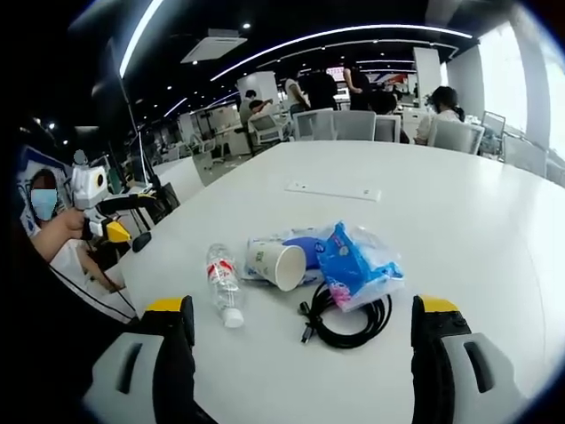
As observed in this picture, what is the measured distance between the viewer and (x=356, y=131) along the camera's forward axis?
1.03 m

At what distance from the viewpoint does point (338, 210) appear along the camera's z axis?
0.46 meters

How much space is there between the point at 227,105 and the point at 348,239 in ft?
19.93

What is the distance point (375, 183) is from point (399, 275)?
0.39 meters

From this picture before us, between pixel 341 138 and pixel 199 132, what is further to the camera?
pixel 199 132

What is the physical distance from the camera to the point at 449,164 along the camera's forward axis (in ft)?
1.75

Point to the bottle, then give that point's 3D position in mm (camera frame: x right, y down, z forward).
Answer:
(222, 278), at (-104, 113, 295)

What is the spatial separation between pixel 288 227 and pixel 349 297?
0.27 metres

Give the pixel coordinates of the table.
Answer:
(460, 212)

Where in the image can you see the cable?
[349,323]

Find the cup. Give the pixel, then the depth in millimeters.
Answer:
(279, 260), 261 millimeters

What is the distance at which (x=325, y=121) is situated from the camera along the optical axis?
1208 millimetres

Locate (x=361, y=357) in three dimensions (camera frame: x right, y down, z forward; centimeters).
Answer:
(9.8, 19.1, 17.3)

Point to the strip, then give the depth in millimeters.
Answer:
(333,190), 550 millimeters

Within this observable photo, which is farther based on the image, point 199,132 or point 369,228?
point 199,132

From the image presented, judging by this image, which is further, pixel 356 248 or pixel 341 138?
pixel 341 138

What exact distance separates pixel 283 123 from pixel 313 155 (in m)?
2.55

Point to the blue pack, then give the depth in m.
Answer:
(354,265), 0.229 m

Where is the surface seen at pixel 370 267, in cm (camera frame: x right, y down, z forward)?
(10.5, 6.7, 20.3)

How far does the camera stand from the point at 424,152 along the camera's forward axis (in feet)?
2.24

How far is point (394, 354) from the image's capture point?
0.16 metres

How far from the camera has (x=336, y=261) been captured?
26.3cm

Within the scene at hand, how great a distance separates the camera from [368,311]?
224mm
